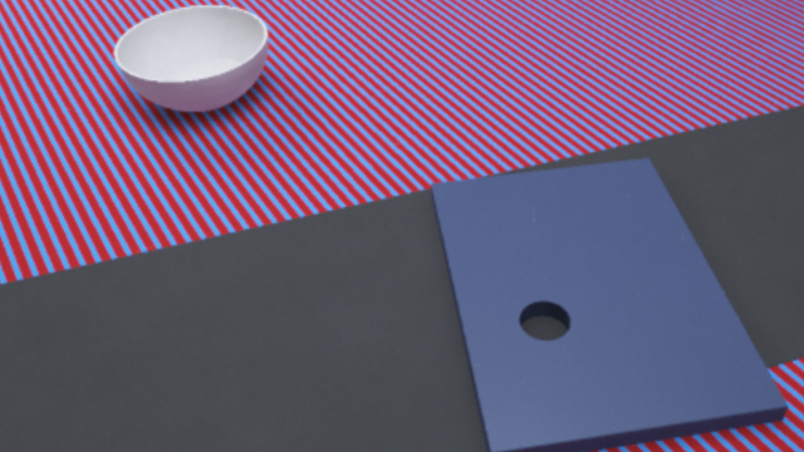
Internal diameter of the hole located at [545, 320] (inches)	1.1
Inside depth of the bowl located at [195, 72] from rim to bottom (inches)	1.5
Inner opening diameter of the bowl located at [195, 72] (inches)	4.4
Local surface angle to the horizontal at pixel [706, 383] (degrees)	0
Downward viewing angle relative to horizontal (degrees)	43
